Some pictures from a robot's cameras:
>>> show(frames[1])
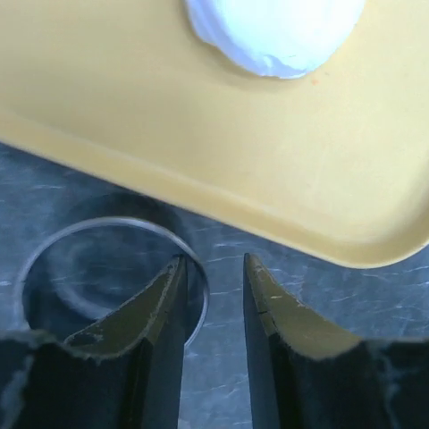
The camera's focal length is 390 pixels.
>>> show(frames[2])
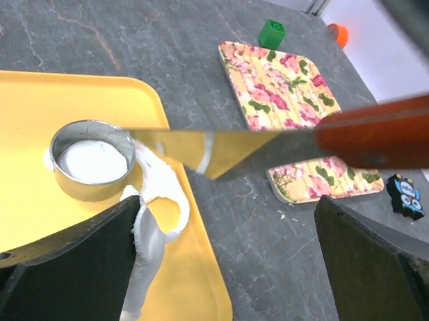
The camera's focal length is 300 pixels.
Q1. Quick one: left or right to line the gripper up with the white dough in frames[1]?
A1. Right.

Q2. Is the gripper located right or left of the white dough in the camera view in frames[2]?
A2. Right.

